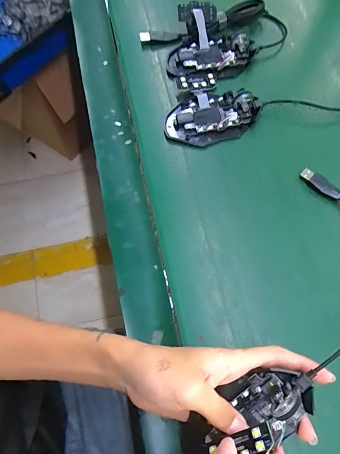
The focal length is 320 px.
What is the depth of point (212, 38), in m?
0.403
